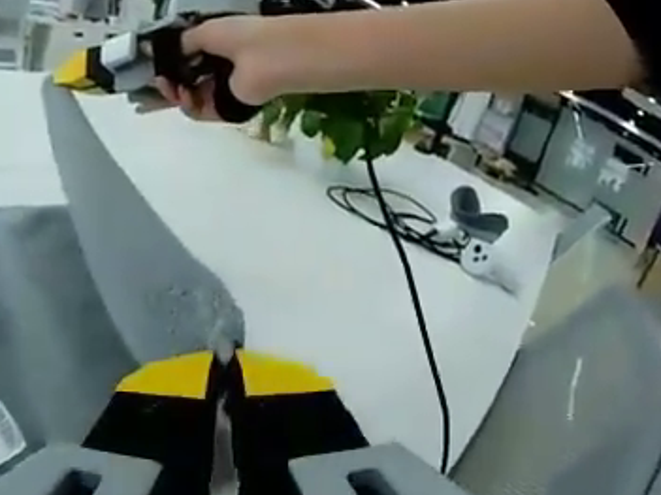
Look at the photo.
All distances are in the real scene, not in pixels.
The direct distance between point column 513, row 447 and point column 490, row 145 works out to 6.632 metres.
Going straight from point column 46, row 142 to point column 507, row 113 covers 6.784 metres.
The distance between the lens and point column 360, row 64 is 0.230 metres.
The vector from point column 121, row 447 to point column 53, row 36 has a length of 2.840 metres.
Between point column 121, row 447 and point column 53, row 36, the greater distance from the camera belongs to point column 53, row 36.
